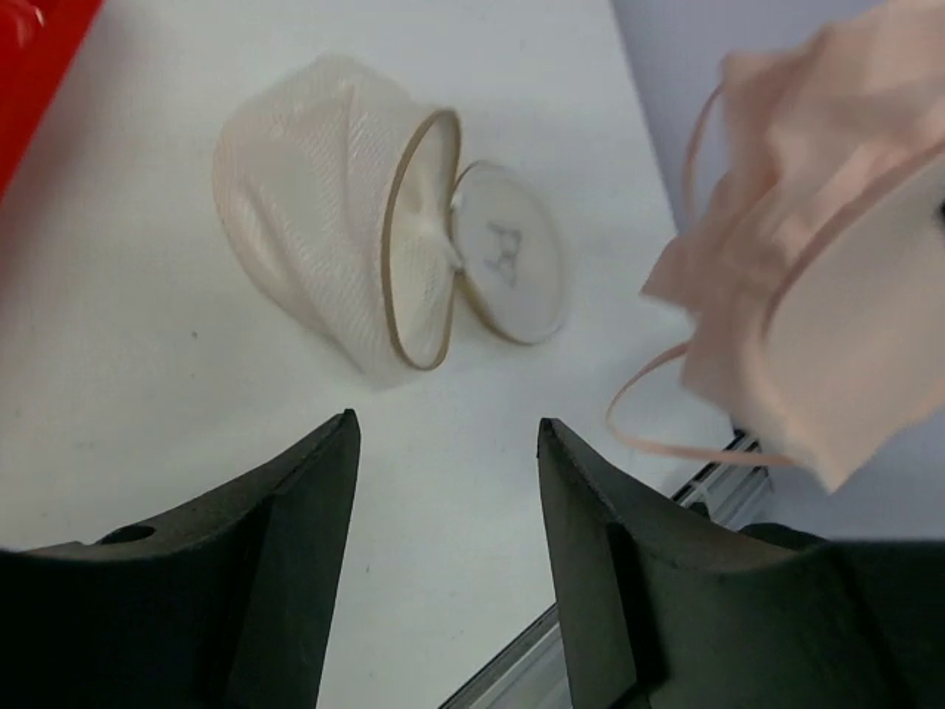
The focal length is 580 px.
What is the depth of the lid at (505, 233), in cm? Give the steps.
Real size: about 16.0 cm
Opposite edges: (491, 164), (528, 343)
Size in pixels = sqrt((528 - 491)^2 + (343 - 164)^2) = 183 px
Depth = focal length * real size / size in pixels = 580 * 16.0 / 183 = 50.7 cm
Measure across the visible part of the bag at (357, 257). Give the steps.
Real size: about 15.4 cm
Opposite edges: (295, 317), (458, 162)
Size in pixels = sqrt((458 - 295)^2 + (317 - 162)^2) = 225 px
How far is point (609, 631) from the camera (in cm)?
7.6
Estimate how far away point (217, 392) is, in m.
0.325
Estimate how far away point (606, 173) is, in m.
0.638
